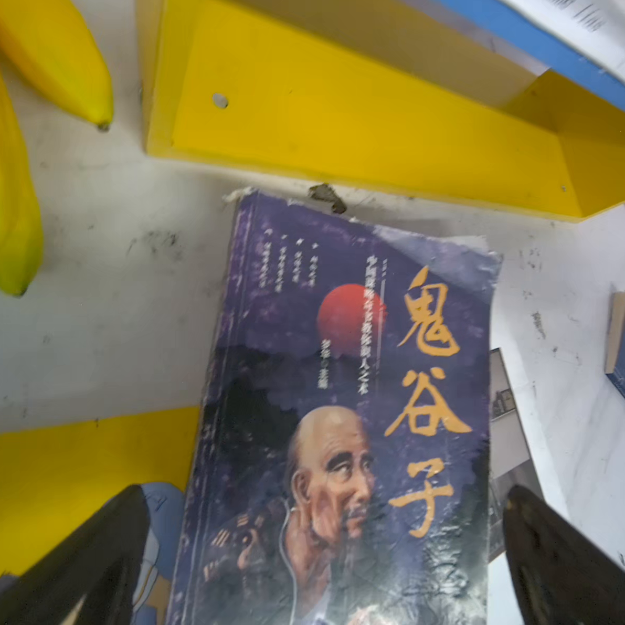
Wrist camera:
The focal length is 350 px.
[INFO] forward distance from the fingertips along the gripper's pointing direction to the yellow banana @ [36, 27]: 10.7cm
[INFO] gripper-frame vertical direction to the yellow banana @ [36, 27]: up
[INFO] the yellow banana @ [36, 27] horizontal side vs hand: left
